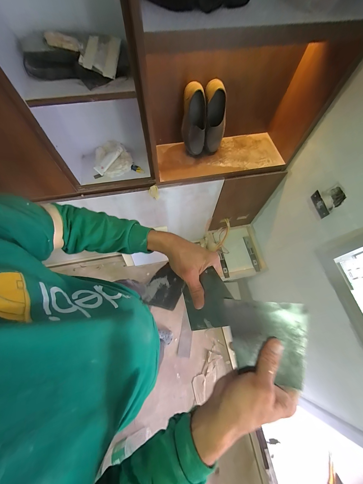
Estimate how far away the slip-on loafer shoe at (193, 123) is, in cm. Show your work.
Edges: (196, 81), (191, 156)
Real span across the view ~ 34.3 cm
Span in the image = sqrt((196 - 191)**2 + (156 - 81)**2) = 75 px
Focal length ~ 180 px
Distance = focal length * real span / span in the image = 180 * 34.3 / 75 = 82.3 cm
